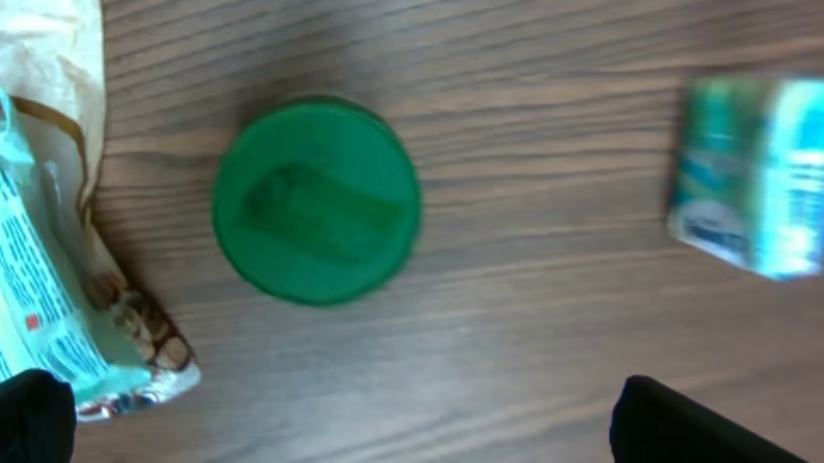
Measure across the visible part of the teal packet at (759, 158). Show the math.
True size: about 7.2 cm
Opposite edges: (737, 264), (776, 79)
Apparent size = sqrt((776 - 737)^2 + (264 - 79)^2) = 189 px
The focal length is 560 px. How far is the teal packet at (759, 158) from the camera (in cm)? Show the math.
Depth = focal length * true size / apparent size = 560 * 7.2 / 189 = 21.3 cm
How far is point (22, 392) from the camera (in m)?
0.086
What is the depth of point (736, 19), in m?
0.236
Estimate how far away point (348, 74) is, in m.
0.240
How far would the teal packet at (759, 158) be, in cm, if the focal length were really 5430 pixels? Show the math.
Depth = focal length * true size / apparent size = 5430 * 7.2 / 189 = 206.9 cm
